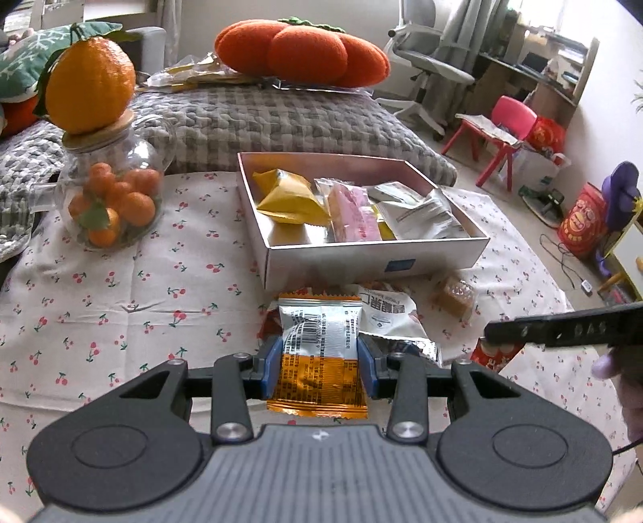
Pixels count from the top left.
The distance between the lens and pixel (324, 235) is 281 millimetres.
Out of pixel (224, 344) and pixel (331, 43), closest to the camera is pixel (224, 344).
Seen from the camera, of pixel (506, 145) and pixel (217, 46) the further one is pixel (506, 145).
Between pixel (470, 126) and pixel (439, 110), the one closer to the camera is pixel (470, 126).
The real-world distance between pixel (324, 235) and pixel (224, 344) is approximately 134 millimetres.
